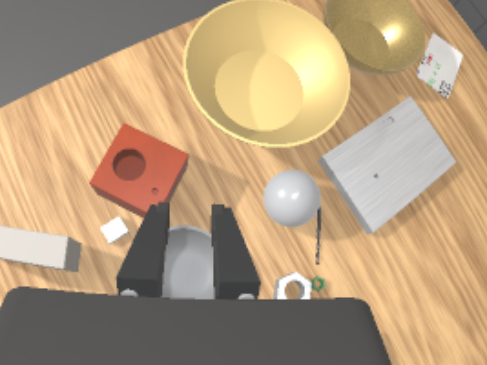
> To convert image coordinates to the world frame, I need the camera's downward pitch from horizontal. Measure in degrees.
73
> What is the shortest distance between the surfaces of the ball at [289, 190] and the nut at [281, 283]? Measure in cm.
4.3
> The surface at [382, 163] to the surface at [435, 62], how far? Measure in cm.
18.4
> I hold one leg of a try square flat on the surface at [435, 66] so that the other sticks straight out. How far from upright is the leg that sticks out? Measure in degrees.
0
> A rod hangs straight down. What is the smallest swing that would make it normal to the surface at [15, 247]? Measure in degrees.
0
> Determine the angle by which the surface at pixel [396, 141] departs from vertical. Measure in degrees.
90
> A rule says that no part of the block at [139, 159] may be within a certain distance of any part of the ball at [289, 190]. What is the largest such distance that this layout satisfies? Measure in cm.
7.9
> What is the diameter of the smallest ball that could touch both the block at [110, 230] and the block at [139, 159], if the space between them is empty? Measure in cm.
1.0
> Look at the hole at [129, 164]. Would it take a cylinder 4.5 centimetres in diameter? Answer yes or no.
no
